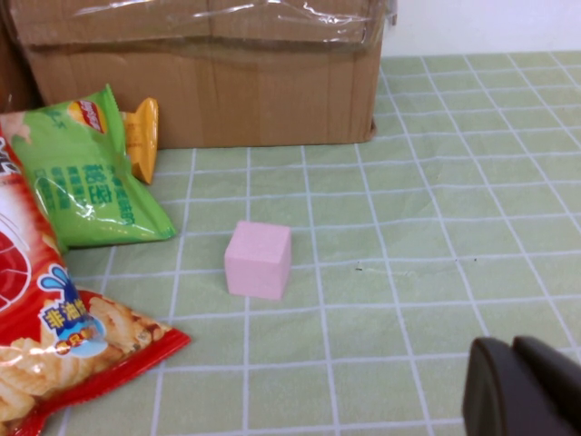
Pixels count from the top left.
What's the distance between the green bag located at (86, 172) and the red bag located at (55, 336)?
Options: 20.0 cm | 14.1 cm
14.1 cm
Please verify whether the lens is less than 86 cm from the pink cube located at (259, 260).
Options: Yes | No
Yes
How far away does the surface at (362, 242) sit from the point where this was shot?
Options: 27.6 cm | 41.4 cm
41.4 cm
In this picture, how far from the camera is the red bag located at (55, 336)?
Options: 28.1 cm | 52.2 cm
28.1 cm
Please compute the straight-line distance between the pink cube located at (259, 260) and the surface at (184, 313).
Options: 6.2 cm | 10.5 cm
6.2 cm
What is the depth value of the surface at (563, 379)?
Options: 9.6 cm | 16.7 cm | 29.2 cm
9.6 cm
